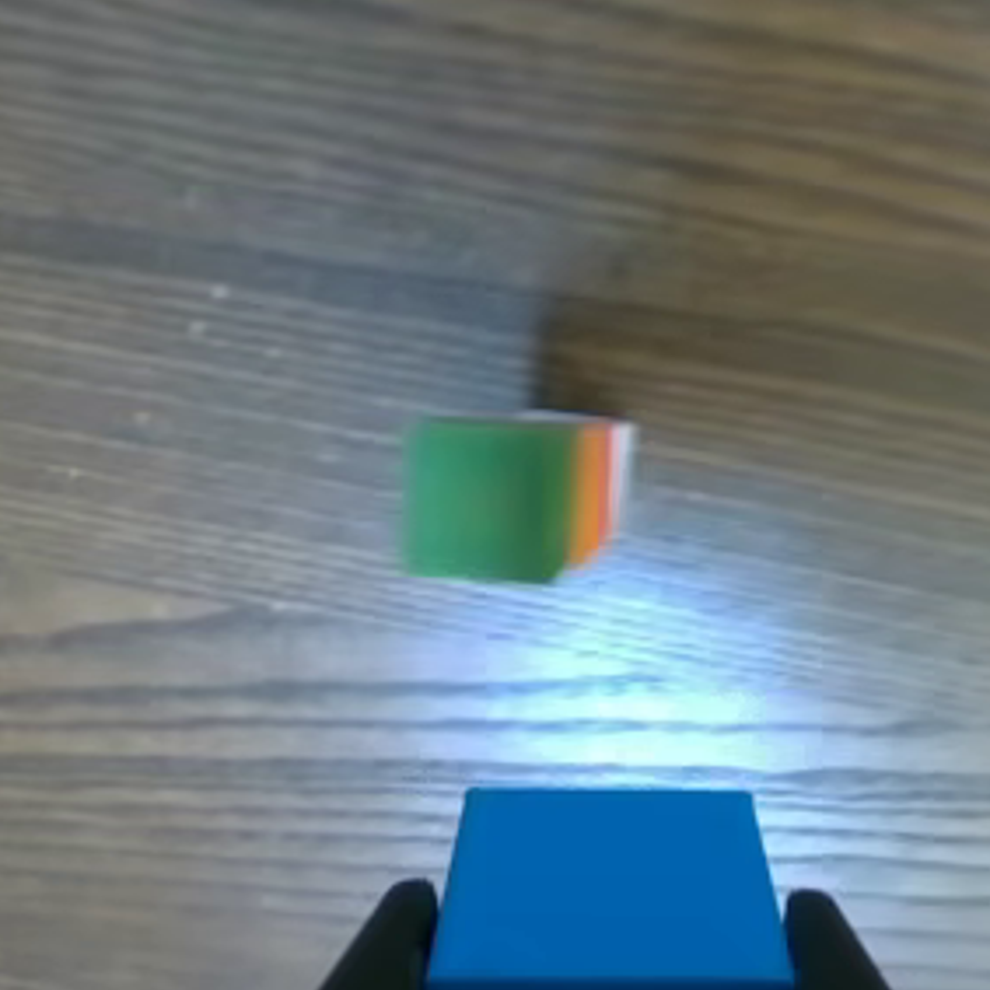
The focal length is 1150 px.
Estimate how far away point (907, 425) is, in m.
0.277
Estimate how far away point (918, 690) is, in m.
0.288
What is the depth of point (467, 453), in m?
0.184
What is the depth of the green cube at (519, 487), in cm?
18.5
